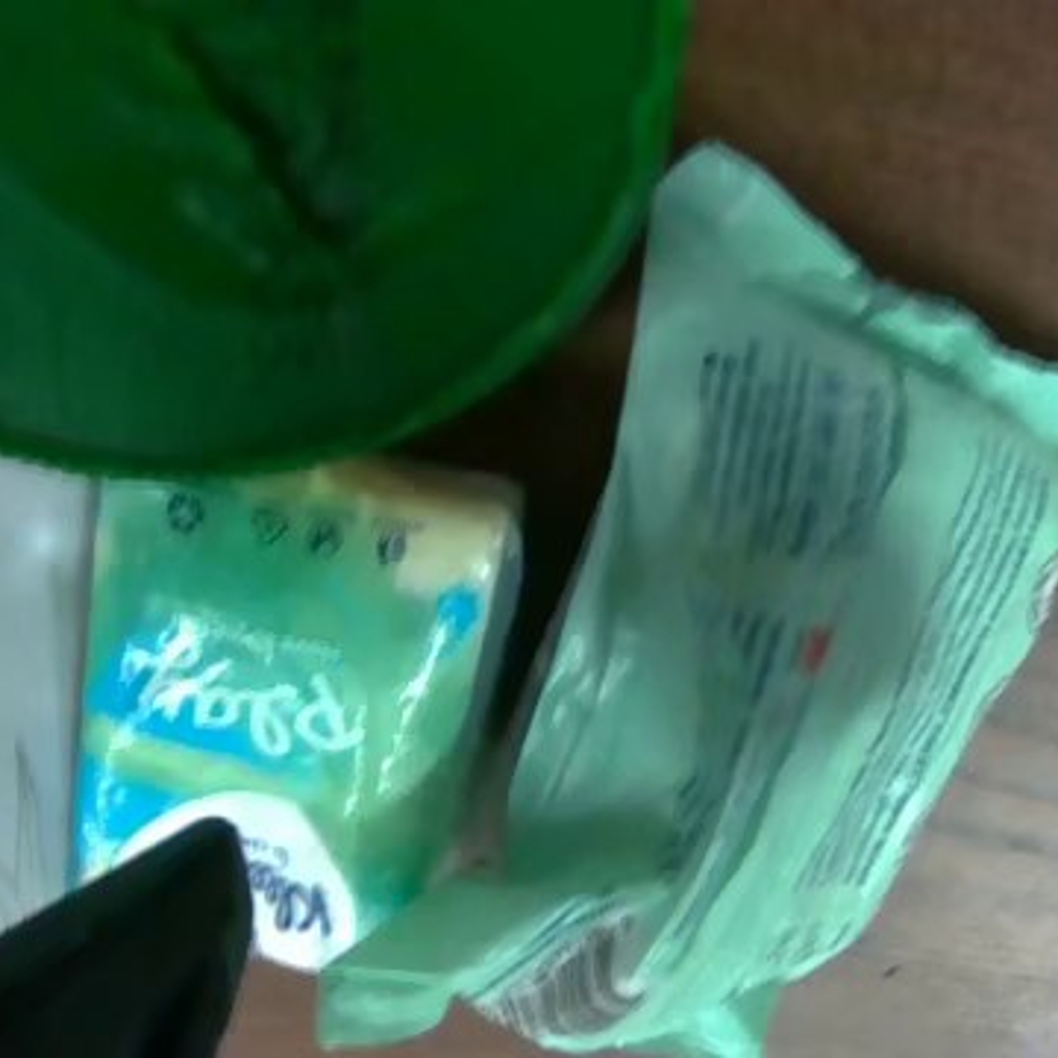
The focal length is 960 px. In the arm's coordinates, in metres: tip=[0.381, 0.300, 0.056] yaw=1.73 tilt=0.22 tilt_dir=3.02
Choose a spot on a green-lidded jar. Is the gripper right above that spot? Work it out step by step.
Green-lidded jar: at (201, 177)
Where the gripper would land: (650, 749)
Offset right in the picture ≈ -0.029 m
Offset up in the picture ≈ 0.062 m
Picture right, in the arm's axes = (cos(yaw), sin(yaw)) = (cos(1.73), sin(1.73)) = (-0.159, 0.987)
Picture up, in the arm's axes = (-sin(yaw), cos(yaw)) = (-0.987, -0.159)
Move = offset right × picture right + offset up × picture up = -0.029 × (-0.159, 0.987) + 0.062 × (-0.987, -0.159) = (-0.057, -0.038) m
Target = tip + move = (0.381, 0.300) + (-0.057, -0.038) = (0.324, 0.262) m
Distance to move = √((-0.057)² + (-0.038)²) = 0.069 m
Lined up (within 0.02 m)? 0.069 ≥ 0.02, so no
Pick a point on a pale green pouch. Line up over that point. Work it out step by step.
Pale green pouch: at (821, 559)
Where the gripper would land: (650, 749)
Offset right in the picture ≈ 0.021 m
Offset up in the picture ≈ 0.026 m
Picture right, in the arm's axes = (cos(yaw), sin(yaw)) = (cos(1.73), sin(1.73)) = (-0.159, 0.987)
Picture up, in the arm's axes = (-sin(yaw), cos(yaw)) = (-0.987, -0.159)
Move = offset right × picture right + offset up × picture up = 0.021 × (-0.159, 0.987) + 0.026 × (-0.987, -0.159) = (-0.029, 0.017) m
Target = tip + move = (0.381, 0.300) + (-0.029, 0.017) = (0.352, 0.317) m
Distance to move = √((-0.029)² + 0.017²) = 0.034 m
Lined up before the move (within 0.02 m)? 0.034 ≥ 0.02, so no
